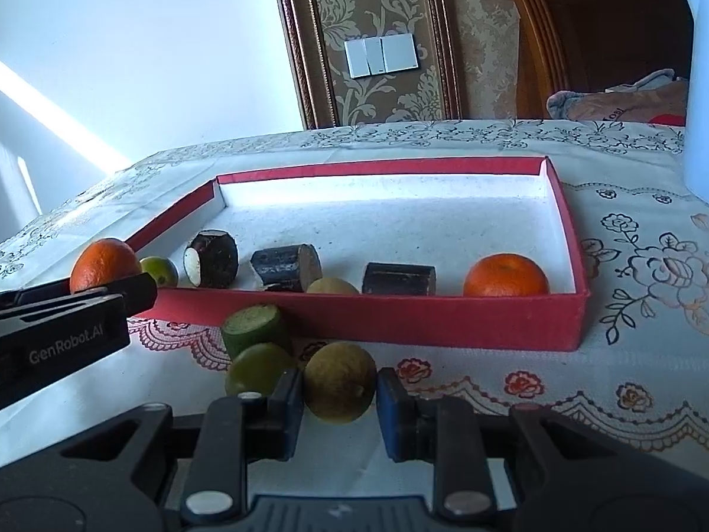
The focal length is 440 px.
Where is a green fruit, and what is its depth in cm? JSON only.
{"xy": [261, 365], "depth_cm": 18.4}
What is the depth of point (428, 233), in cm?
31.5
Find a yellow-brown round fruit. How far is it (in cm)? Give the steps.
Location: (340, 376)
Edge pixels: (340, 342), (340, 422)
Span in pixels = 422 − 342 = 80 px
Real span ≈ 2.6 cm
Distance = focal length × real span / span in pixels = 440 × 2.6 / 80 = 14.3 cm
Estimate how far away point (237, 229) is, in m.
0.39
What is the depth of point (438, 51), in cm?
98.7
